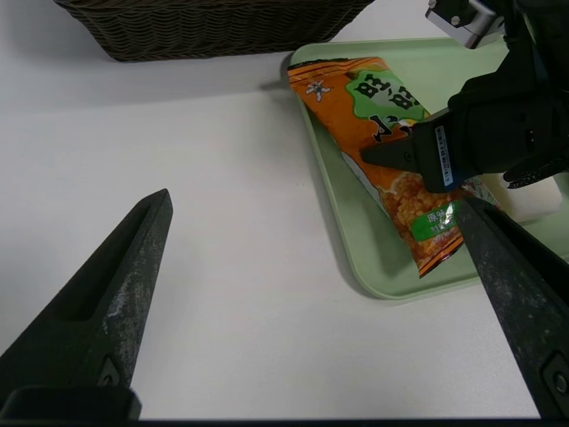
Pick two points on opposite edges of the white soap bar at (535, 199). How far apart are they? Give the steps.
Actual span ≈ 6.2 cm
Edges: (495, 197), (561, 201)
Apparent span = √((561 - 495)² + (201 - 197)²) = 66 px
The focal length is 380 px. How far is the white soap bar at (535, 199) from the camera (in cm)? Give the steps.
Depth = focal length · actual span / apparent span = 380 · 6.2 / 66 = 35.7 cm
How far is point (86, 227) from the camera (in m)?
0.29
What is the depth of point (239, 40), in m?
0.36
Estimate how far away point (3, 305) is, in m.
0.26
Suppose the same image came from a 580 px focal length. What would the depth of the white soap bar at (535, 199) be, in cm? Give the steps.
Depth = focal length · actual span / apparent span = 580 · 6.2 / 66 = 54.5 cm
